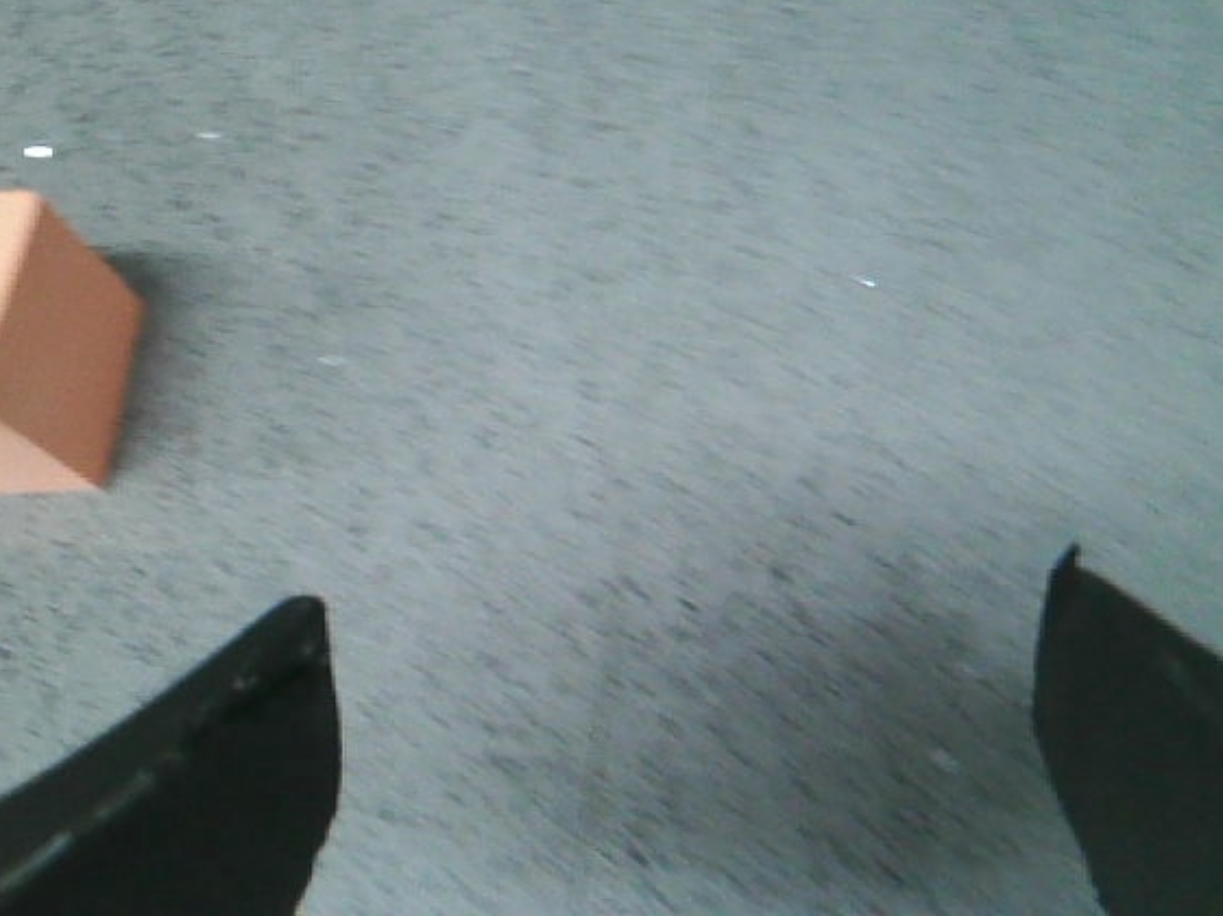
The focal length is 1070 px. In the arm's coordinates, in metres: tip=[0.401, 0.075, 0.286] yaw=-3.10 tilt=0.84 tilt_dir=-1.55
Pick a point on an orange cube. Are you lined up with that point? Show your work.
Orange cube: pixel (55, 310)
Going straight down, the gripper lands at: (676, 812)
Gap right in the image ≈ -0.157 m
Gap up in the image ≈ 0.116 m
Image right, in the arm's axes = (cos(yaw), sin(yaw)) = (cos(-3.10), sin(-3.10)) = (-0.999, -0.042)
Image up, in the arm's axes = (-sin(yaw), cos(yaw)) = (0.042, -0.999)
Move = gap right × image right + gap up × image up = -0.157 × (-0.999, -0.042) + 0.116 × (0.042, -0.999) = (0.162, -0.109) m
Target = tip + move = (0.401, 0.075) + (0.162, -0.109) = (0.563, -0.034) m
Distance to move = √(0.162² + (-0.109)²) = 0.195 m
Lined up (within 0.02 m)? 0.195 ≥ 0.02, so no
